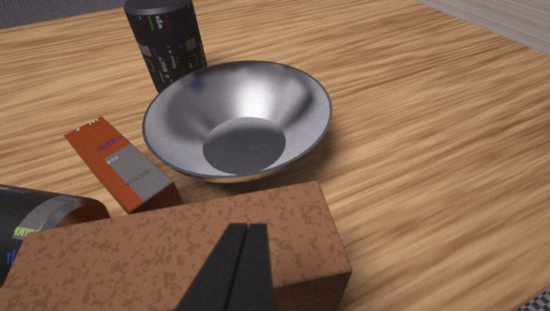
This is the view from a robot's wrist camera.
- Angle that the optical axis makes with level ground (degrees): 46 deg
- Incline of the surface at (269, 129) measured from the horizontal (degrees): 0 deg
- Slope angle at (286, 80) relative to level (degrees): 56 deg
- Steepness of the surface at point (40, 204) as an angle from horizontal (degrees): 19 deg
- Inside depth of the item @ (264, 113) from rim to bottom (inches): 1.8 inches
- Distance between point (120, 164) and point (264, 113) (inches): 6.3 inches
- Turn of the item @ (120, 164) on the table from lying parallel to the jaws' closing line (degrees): 41 deg
